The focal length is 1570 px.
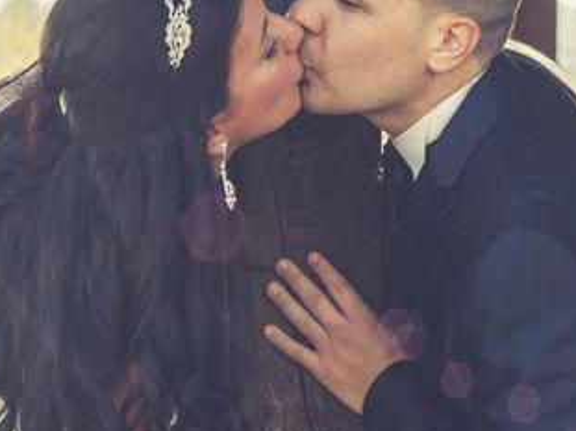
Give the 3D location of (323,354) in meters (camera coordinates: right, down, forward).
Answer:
(0.05, 0.19, 2.16)

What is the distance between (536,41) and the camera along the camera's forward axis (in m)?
5.62

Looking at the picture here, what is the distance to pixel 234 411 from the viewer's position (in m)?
2.14

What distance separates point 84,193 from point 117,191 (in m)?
0.05

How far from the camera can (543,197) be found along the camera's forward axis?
6.55ft

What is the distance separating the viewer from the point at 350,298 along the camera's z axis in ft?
7.11

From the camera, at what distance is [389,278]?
2.22 m

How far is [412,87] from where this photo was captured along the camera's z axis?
2221mm

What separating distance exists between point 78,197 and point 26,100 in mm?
199

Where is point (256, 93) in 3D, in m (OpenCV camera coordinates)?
(-0.04, -0.16, 2.09)

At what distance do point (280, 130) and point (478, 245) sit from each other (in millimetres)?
368

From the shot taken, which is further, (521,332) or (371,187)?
(371,187)

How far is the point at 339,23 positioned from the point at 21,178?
487 mm

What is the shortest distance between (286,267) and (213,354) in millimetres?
201

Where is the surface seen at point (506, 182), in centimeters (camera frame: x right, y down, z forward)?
(28, -4, 202)

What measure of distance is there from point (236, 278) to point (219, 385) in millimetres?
176

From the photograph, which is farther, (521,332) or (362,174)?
(362,174)

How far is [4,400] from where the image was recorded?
2.08 metres

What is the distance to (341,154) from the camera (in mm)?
2256

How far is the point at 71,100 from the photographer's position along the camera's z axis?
199cm
